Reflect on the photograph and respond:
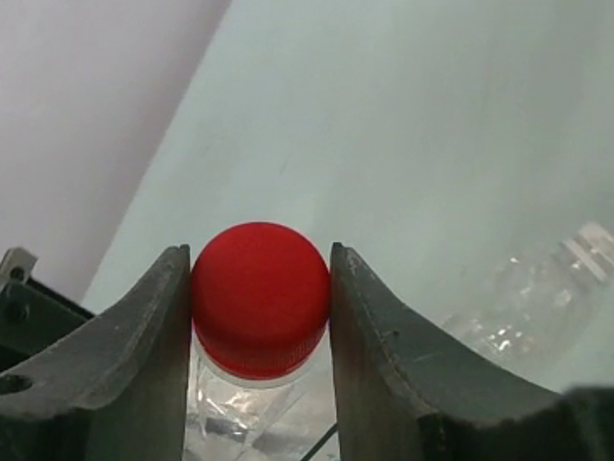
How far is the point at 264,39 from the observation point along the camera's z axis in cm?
78.9

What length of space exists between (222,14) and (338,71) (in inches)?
14.22

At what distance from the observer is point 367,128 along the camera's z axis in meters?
0.61

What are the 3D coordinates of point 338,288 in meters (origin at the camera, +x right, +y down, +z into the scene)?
(0.006, 0.011, 0.127)

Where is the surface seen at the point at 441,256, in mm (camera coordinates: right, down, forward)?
(99, 19, 496)

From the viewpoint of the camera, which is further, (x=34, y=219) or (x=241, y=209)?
(x=34, y=219)

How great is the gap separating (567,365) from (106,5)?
0.69 meters

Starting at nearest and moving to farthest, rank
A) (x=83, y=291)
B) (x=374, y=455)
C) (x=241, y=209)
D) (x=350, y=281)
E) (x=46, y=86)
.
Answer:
(x=374, y=455) → (x=350, y=281) → (x=241, y=209) → (x=46, y=86) → (x=83, y=291)

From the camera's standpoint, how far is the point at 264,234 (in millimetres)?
143

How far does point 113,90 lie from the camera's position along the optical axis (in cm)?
84.5

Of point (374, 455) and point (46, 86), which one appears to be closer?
point (374, 455)

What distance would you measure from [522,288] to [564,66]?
0.18m

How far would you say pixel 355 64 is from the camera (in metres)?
0.66

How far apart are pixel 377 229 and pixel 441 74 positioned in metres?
0.15

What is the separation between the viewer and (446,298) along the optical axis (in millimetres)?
478

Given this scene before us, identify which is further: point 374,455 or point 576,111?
point 576,111

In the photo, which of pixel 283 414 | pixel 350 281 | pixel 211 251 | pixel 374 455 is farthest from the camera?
pixel 283 414

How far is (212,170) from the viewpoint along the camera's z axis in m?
0.74

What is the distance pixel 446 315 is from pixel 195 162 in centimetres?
39.7

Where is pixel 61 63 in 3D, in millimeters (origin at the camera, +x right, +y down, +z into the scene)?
(-305, -208, 789)

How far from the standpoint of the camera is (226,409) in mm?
202

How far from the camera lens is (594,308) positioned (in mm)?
410

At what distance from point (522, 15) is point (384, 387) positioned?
1.756ft
